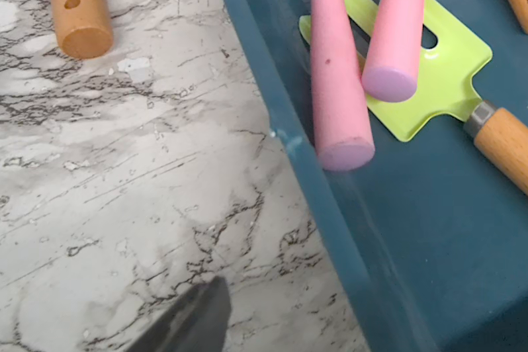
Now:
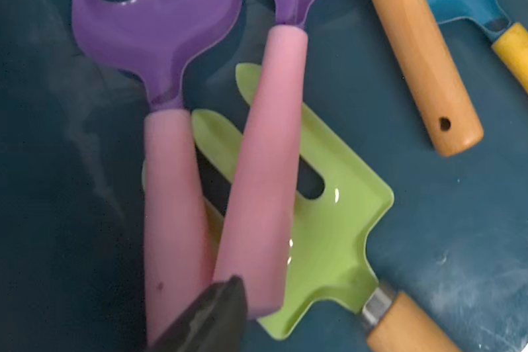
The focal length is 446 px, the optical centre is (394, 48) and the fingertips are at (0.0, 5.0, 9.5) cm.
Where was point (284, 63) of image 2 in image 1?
out of view
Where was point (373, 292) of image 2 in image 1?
[479, 104]
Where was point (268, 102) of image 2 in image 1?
out of view
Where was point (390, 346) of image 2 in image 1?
[498, 132]
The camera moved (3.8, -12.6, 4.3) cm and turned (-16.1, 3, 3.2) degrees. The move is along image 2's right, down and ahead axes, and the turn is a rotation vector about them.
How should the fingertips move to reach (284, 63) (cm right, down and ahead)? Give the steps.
Match in image 1: out of view, so can't triangulate
Depth by eye ~ 18.0 cm
Right of the camera = (x - centre x) * depth / focal length = (284 - 394) * 18.0 / 446 = -4.4 cm
Down from the camera = (y - centre y) * depth / focal length = (63 - 48) * 18.0 / 446 = 0.6 cm
From the fingertips = (right, down, depth) - fingertips = (-4.4, 0.6, 18.0) - (0.0, 5.0, 9.5) = (-4.4, -4.4, 8.5) cm
Between the fingers? no
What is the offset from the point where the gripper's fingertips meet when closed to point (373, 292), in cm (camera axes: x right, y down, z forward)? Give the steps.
Match in image 1: (479, 104)
Lens distortion: small
With the camera's turn undone = (479, 104) rotated by (16.1, -3, -3.2) degrees = (455, -26)
Disparity in y = -26 - 292 = -318 px
Pixels from centre = -26 - 48 = -74 px
Depth = (focal length * move down - pixels from centre * move ahead) / disparity = (446 * (-12.6) - (-74) * 4.3) / (-318) = (-5619.6 - (-318.2)) / (-318) = -5301.4 / (-318) = 16.7 cm
Right of the camera ~ -0.8 cm
Down from the camera ~ 8.6 cm
From the fingertips = (right, down, depth) - fingertips = (-0.8, 8.6, 16.7) - (0.0, 5.0, 9.5) = (-0.8, 3.6, 7.2) cm
Between the fingers? no
